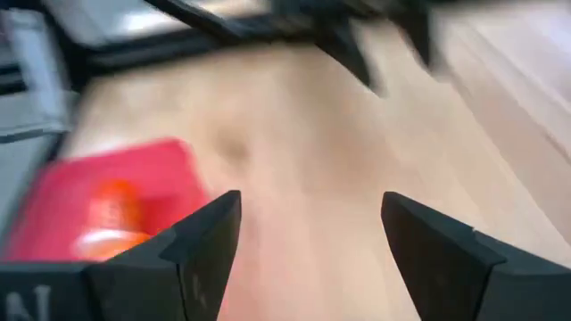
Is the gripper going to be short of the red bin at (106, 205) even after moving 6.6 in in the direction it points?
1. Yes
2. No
2. No
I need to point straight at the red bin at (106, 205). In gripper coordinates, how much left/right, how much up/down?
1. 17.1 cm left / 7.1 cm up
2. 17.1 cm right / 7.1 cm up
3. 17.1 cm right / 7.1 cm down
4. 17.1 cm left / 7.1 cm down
4. 17.1 cm left / 7.1 cm down
